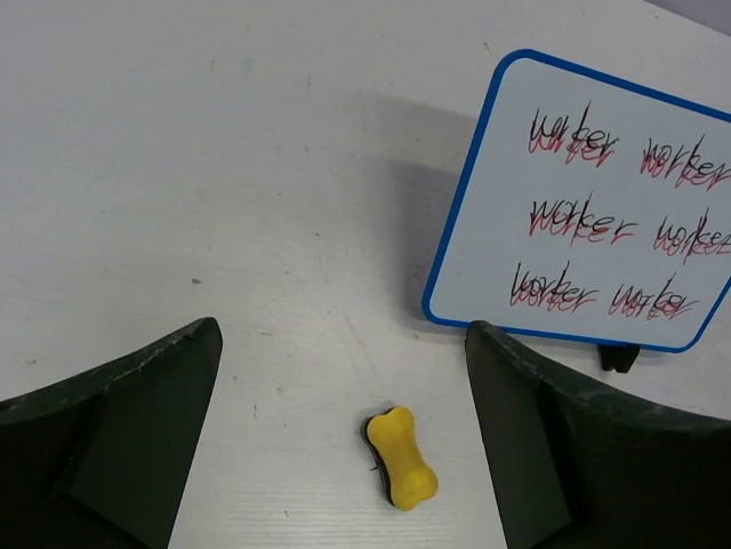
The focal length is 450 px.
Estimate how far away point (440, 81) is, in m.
0.47
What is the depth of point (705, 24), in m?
0.64
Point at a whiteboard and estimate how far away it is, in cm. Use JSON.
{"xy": [587, 233], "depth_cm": 36.1}
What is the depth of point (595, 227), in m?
0.36
